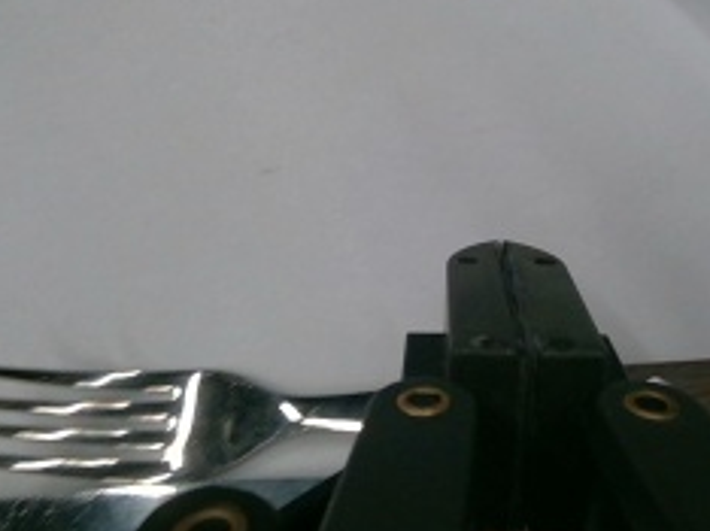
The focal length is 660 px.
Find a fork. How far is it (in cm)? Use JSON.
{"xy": [195, 420], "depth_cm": 13.8}
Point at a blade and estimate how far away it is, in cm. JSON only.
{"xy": [74, 526], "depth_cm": 13.1}
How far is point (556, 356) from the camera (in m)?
0.074
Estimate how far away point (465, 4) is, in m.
0.189
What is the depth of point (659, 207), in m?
0.153
